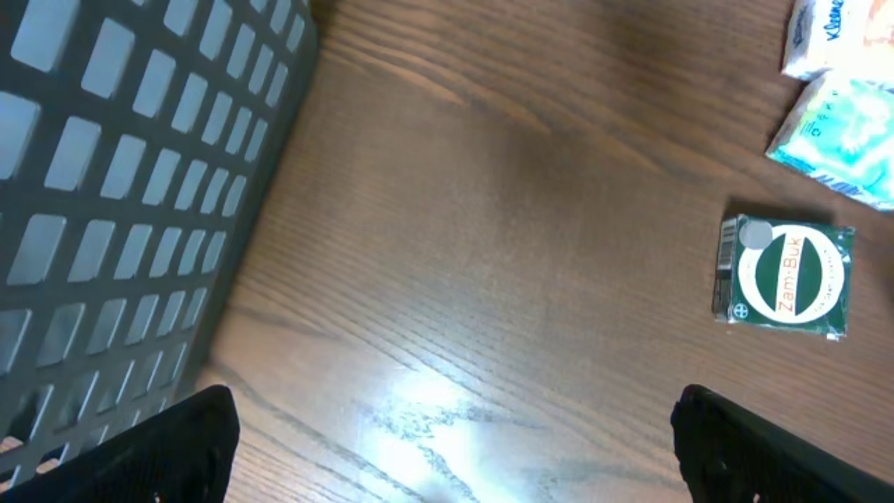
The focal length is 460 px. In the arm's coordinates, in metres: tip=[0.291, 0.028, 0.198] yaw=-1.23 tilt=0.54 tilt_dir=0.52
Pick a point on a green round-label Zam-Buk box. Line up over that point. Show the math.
Green round-label Zam-Buk box: pixel (784, 259)
Where the gripper would land: (481, 328)
Offset right in the image ≈ 0.174 m
Offset up in the image ≈ 0.044 m
Image right, in the arm's axes = (cos(yaw), sin(yaw)) = (cos(-1.23), sin(-1.23)) = (0.334, -0.942)
Image up, in the arm's axes = (-sin(yaw), cos(yaw)) = (0.942, 0.334)
Move = offset right · image right + offset up · image up = 0.174 · (0.334, -0.942) + 0.044 · (0.942, 0.334) = (0.100, -0.149) m
Goal = tip + move = (0.291, 0.028) + (0.100, -0.149) = (0.391, -0.121) m
Distance to move = √(0.100² + (-0.149)²) = 0.179 m
Lined up before moving (within 0.02 m)? 0.179 ≥ 0.02, so no
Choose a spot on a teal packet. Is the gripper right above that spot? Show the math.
Teal packet: pixel (833, 141)
Where the gripper would land: (481, 328)
Offset right in the image ≈ 0.199 m
Offset up in the image ≈ 0.111 m
Image right, in the arm's axes = (cos(yaw), sin(yaw)) = (cos(-1.23), sin(-1.23)) = (0.334, -0.942)
Image up, in the arm's axes = (-sin(yaw), cos(yaw)) = (0.942, 0.334)
Move = offset right · image right + offset up · image up = 0.199 · (0.334, -0.942) + 0.111 · (0.942, 0.334) = (0.171, -0.150) m
Goal = tip + move = (0.291, 0.028) + (0.171, -0.150) = (0.462, -0.122) m
Distance to move = √(0.171² + (-0.150)²) = 0.227 m
Lined up (within 0.02 m)? 0.227 ≥ 0.02, so no
